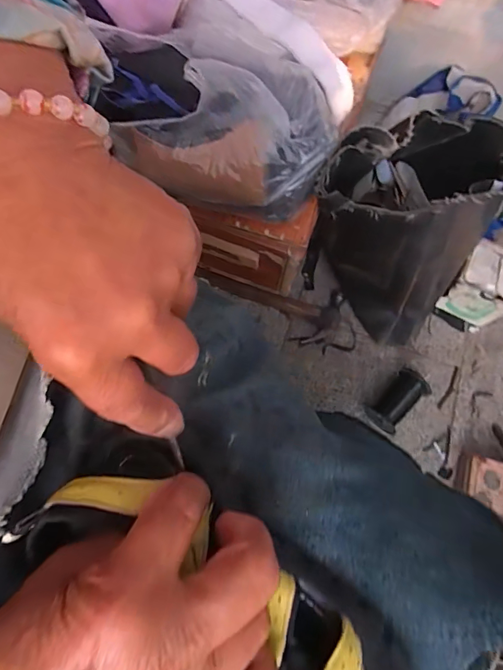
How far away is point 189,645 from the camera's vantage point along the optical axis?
154 millimetres

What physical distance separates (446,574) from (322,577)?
6.3cm

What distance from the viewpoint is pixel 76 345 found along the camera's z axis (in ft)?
0.475

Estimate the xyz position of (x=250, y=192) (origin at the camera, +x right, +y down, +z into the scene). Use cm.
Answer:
(-0.1, -16.6, 46.5)

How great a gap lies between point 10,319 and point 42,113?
0.250 ft

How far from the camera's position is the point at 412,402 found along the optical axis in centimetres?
64.3

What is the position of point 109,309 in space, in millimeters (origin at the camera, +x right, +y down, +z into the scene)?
(-49, -9, 145)

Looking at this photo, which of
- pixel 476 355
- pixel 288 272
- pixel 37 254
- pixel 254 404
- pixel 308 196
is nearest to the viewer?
pixel 37 254

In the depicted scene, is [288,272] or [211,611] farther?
[288,272]

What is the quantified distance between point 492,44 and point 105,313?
83.3 cm

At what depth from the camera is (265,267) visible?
0.599m

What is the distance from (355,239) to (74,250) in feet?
1.585

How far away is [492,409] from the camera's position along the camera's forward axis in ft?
2.172

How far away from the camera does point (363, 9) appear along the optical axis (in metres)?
0.513

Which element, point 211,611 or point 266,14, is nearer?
point 211,611

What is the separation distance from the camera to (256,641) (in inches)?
6.83

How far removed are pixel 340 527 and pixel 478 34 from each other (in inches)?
31.58

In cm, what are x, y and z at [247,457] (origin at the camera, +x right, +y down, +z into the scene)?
(-0.2, 6.7, 23.9)

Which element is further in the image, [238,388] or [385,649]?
[238,388]

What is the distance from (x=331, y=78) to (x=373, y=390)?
462mm

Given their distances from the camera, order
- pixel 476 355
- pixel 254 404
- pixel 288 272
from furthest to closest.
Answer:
pixel 476 355 → pixel 288 272 → pixel 254 404

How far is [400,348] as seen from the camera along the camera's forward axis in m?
0.695

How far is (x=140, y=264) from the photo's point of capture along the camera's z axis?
5.99 inches
